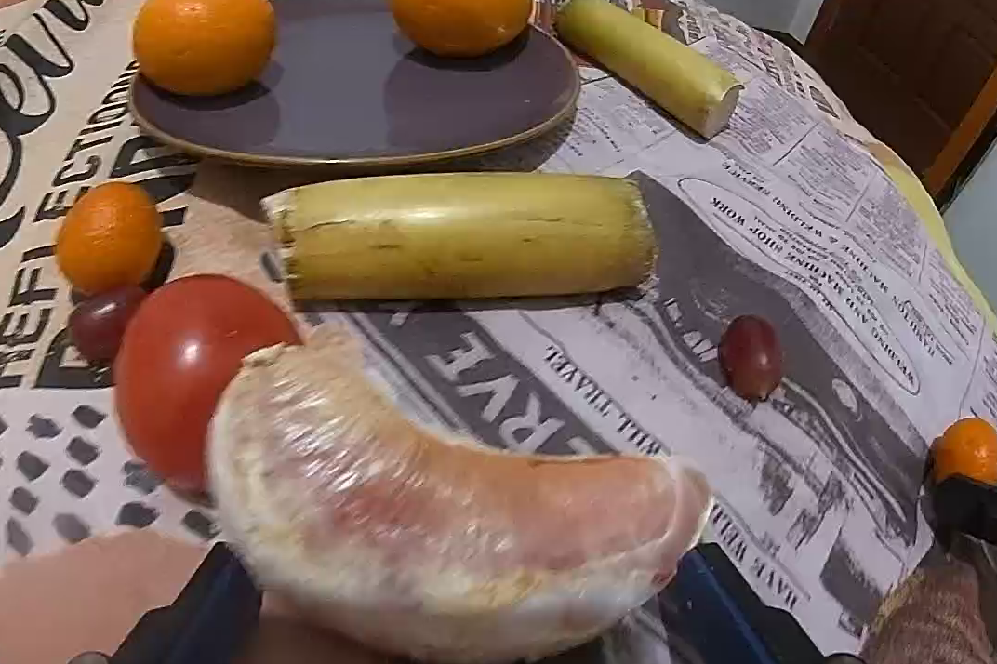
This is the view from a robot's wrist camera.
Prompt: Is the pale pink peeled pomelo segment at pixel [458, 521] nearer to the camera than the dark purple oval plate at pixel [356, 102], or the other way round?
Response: pale pink peeled pomelo segment

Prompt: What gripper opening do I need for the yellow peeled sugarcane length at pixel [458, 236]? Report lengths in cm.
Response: 3.6

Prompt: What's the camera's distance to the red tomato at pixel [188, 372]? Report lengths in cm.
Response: 10.4

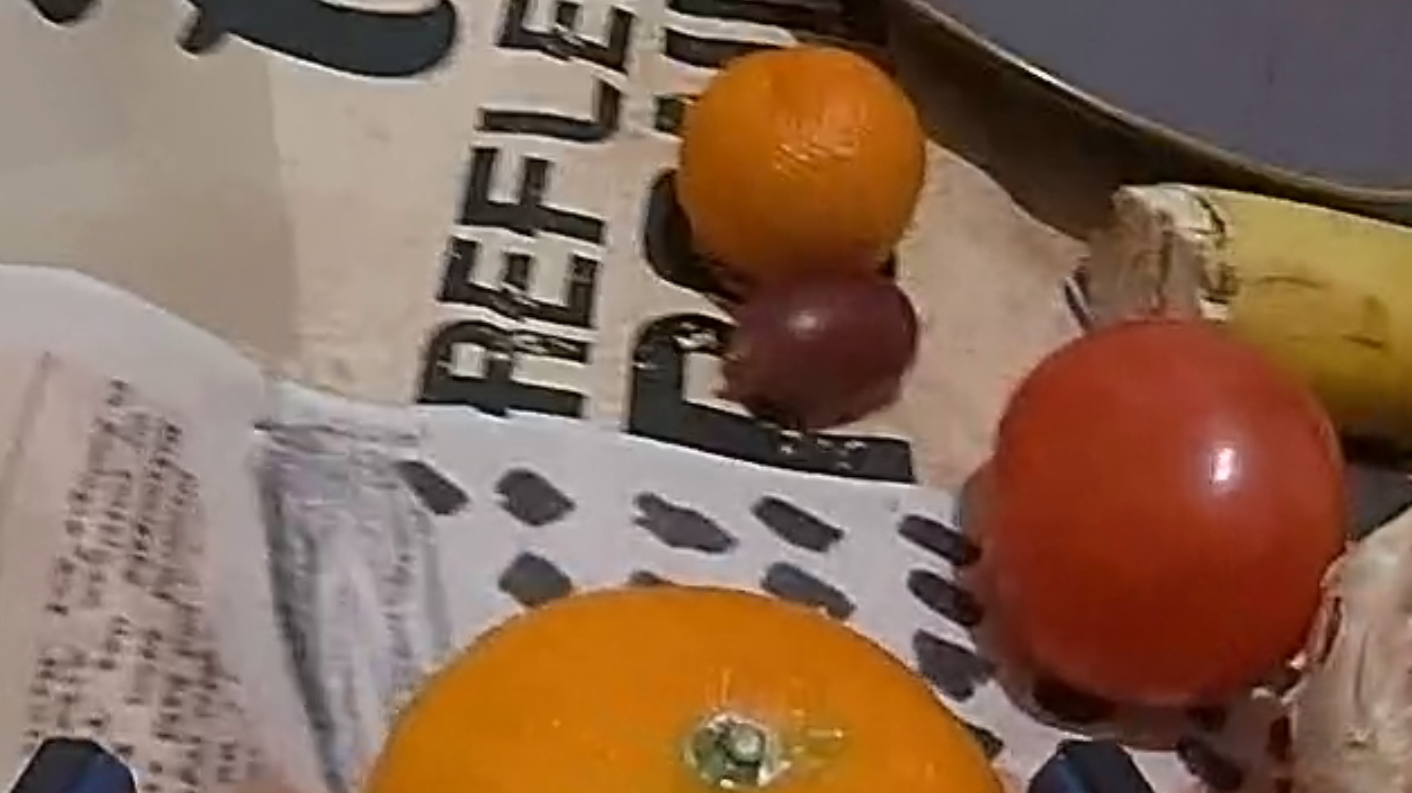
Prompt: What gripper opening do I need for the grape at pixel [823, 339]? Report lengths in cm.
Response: 2.8

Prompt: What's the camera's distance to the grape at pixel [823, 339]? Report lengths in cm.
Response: 18.9

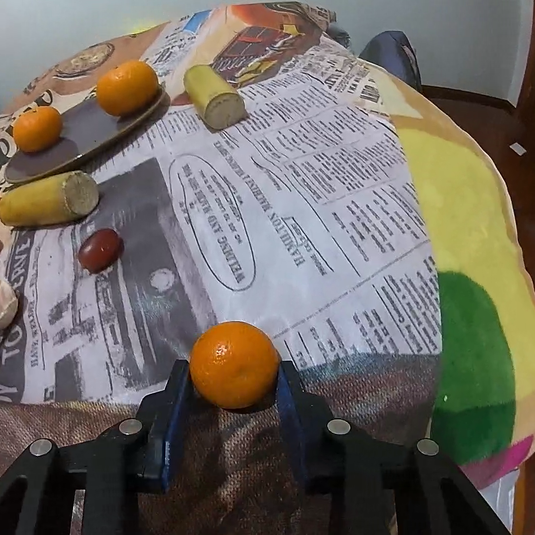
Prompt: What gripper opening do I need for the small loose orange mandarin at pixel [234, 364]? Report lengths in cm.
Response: 3.4

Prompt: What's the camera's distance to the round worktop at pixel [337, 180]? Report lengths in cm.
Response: 15.8

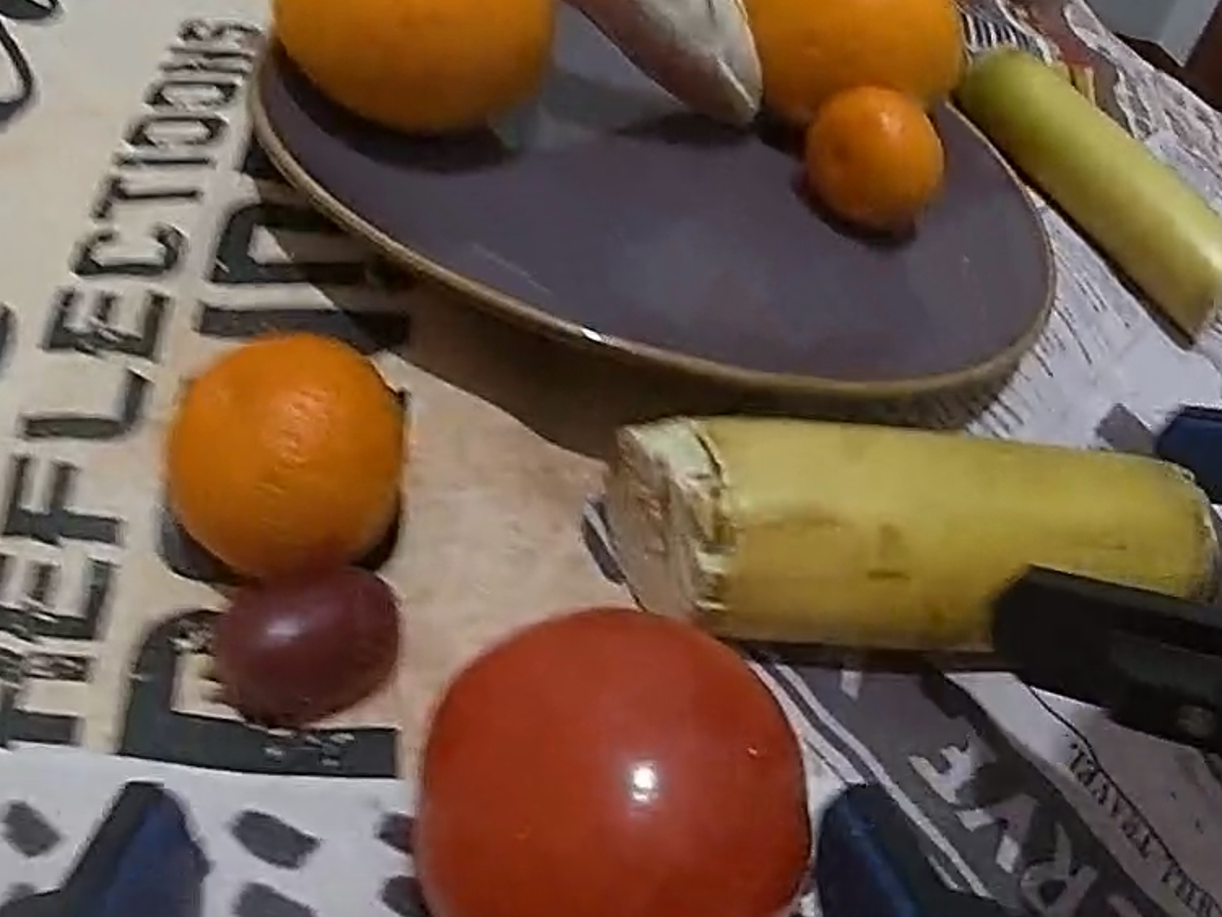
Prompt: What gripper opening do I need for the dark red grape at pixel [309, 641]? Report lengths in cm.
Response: 2.8

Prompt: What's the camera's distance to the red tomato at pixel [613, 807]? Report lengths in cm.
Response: 10.1

